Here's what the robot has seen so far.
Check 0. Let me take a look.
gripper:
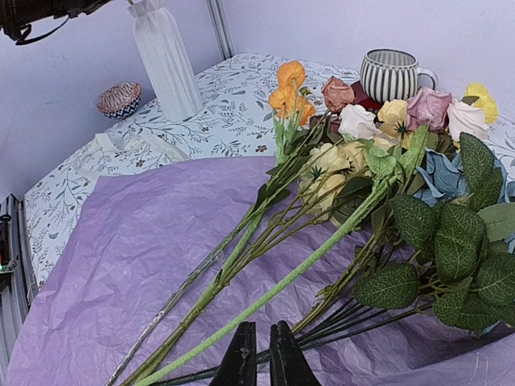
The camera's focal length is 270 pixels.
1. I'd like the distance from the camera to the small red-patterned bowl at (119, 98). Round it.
60 centimeters
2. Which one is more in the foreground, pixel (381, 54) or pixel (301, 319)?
pixel (301, 319)
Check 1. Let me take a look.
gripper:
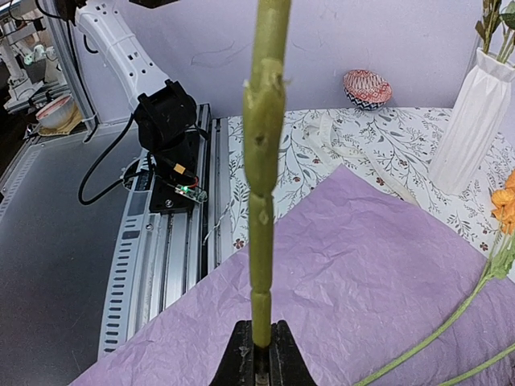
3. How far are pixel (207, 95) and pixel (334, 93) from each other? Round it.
30 centimeters
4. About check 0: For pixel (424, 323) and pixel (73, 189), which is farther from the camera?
pixel (73, 189)
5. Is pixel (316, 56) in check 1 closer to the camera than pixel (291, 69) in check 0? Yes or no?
no
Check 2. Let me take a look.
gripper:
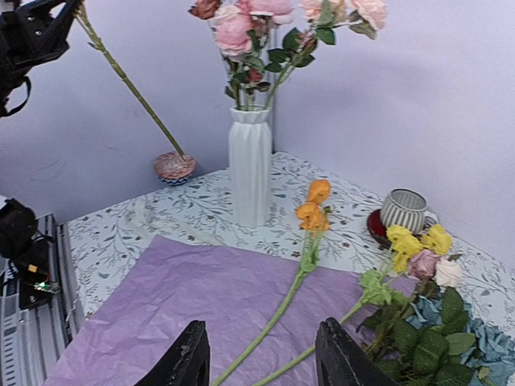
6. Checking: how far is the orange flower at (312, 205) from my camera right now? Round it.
57 centimeters
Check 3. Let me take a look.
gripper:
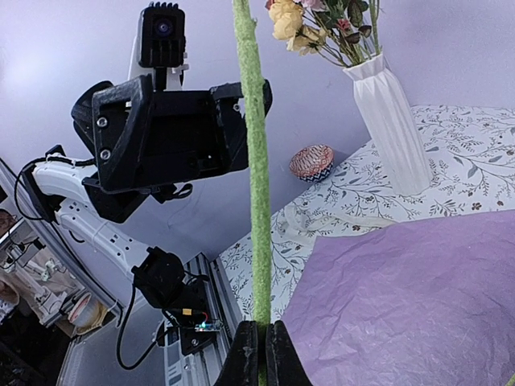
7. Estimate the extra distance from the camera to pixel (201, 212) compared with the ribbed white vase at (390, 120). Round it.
31 centimeters
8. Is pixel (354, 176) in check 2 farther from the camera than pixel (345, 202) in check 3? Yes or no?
yes
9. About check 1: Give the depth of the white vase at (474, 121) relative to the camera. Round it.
29 centimeters
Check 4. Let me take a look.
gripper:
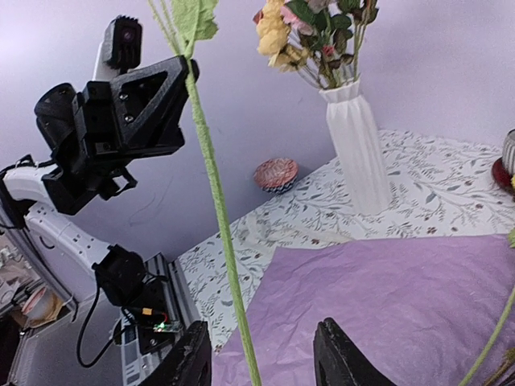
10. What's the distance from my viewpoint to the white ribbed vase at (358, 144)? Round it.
41 centimeters
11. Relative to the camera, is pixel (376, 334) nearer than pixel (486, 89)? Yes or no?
yes
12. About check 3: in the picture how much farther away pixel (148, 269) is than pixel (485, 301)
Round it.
21 centimeters
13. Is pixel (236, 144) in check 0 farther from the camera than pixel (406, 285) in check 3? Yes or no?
yes
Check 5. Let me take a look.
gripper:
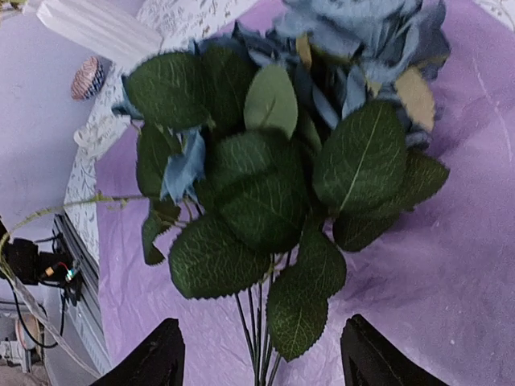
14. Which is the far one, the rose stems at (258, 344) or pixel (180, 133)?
the rose stems at (258, 344)
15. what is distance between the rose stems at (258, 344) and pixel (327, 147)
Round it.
14 centimeters
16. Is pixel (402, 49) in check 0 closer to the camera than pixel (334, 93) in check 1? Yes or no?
yes
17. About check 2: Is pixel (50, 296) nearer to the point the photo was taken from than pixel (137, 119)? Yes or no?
yes
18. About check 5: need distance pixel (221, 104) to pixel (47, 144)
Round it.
68 centimeters
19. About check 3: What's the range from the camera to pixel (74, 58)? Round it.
49 centimeters
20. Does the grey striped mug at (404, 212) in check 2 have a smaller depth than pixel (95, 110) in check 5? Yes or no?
yes
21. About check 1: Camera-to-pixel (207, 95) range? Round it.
60 centimeters
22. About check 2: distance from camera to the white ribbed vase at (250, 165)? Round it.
49 centimeters
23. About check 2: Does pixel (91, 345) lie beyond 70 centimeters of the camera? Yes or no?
no
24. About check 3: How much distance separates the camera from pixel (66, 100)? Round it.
51 centimeters
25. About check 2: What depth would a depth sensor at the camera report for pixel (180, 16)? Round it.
59 centimeters
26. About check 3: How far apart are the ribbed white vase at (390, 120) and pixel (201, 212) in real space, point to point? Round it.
49 centimeters
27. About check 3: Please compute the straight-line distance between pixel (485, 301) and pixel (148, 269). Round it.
48 centimeters
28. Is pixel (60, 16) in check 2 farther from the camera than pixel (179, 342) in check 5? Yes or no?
yes
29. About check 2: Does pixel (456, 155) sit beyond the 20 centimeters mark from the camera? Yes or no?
yes
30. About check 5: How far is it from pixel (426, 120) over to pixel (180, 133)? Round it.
11 centimeters
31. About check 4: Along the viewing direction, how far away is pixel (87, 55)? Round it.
48 centimeters
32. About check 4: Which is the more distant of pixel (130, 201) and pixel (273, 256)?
pixel (130, 201)
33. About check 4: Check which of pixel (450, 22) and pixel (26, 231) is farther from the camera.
pixel (26, 231)
